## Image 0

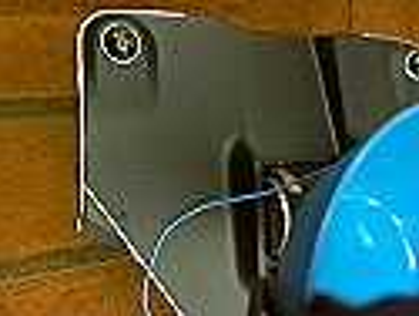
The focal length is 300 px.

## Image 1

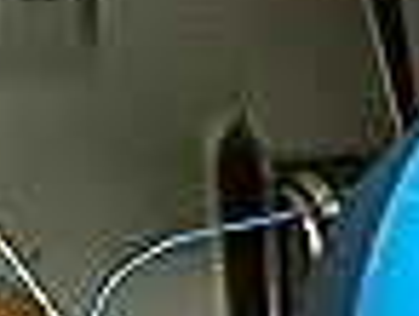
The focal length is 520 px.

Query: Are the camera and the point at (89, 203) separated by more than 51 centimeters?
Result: No
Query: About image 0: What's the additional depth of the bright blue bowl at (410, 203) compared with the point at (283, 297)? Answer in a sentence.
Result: The bright blue bowl at (410, 203) is more remote from the camera than the point at (283, 297) by 2.4 centimeters.
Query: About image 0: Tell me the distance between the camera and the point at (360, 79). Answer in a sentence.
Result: The point at (360, 79) appears at a camera distance of 53.7 centimeters.
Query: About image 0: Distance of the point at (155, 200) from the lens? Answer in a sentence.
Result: Seen from the camera, the point at (155, 200) lies at a depth of 40.4 centimeters.
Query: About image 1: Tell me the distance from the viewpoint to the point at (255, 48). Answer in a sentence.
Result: The z-distance from the camera to the point at (255, 48) is 48.9 centimeters.
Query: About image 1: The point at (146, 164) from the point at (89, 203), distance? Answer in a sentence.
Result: The direct distance between the point at (146, 164) and the point at (89, 203) works out to 5.5 centimeters.
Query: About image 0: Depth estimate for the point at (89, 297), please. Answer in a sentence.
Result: The range from the camera to the point at (89, 297) is 68.0 centimeters.
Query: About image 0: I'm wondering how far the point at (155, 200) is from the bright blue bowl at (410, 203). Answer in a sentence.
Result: As the crow flies, the bright blue bowl at (410, 203) to the point at (155, 200) is 29.9 centimeters.
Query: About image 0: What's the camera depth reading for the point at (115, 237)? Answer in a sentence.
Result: The point at (115, 237) sits 38.5 centimeters from the camera.
